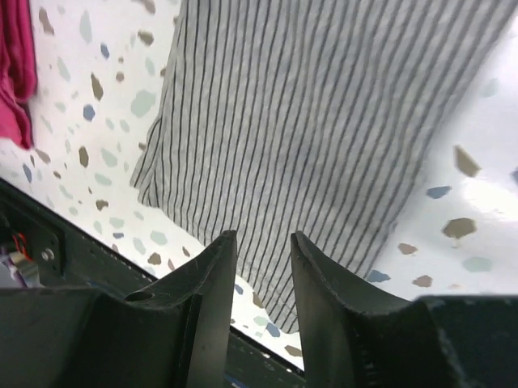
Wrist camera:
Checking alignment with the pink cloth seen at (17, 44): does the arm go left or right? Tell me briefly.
In this image, the pink cloth seen at (17, 44) sits on the gripper's left.
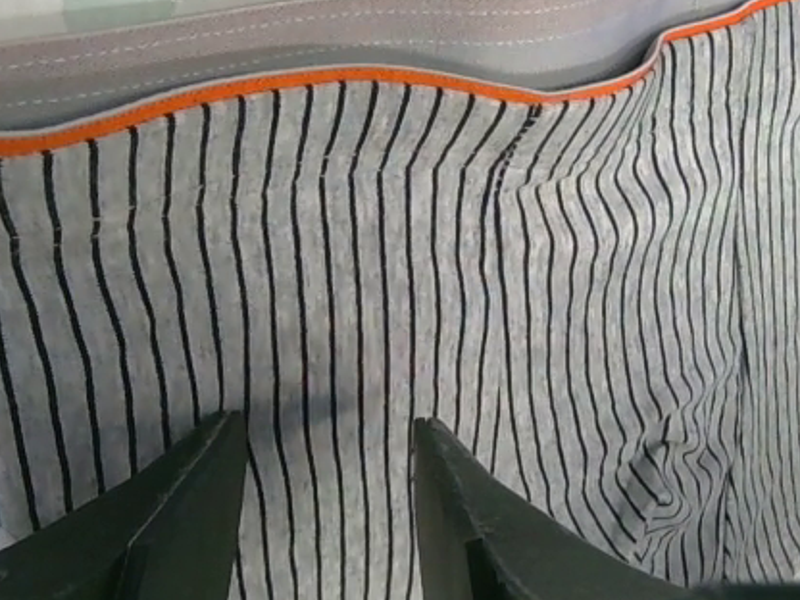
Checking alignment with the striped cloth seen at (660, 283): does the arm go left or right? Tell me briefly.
In this image, the striped cloth seen at (660, 283) sits on the gripper's right.
